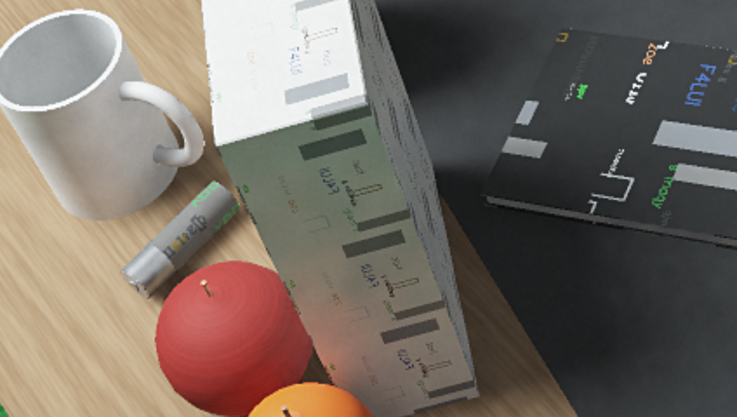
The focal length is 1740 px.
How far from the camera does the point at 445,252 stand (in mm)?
857

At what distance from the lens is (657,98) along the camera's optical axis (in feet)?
2.966

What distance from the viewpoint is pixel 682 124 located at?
888mm

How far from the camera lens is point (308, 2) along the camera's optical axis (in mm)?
720

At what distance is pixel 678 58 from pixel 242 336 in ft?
0.936

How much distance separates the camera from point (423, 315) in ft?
2.535

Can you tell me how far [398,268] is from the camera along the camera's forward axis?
29.42 inches

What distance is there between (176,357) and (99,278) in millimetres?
140

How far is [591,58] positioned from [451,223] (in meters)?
0.123

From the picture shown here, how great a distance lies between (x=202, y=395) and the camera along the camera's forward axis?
0.817 m

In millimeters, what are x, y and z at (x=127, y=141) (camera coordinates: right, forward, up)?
(-128, 935, 36)

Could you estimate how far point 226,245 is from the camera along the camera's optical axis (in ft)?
3.056

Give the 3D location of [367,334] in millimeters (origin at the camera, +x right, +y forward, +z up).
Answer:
(0, 778, -56)

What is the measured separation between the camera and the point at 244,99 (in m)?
0.692

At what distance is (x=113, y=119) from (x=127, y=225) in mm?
69

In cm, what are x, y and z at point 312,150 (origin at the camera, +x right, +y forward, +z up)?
(-2.2, 68.8, 2.3)
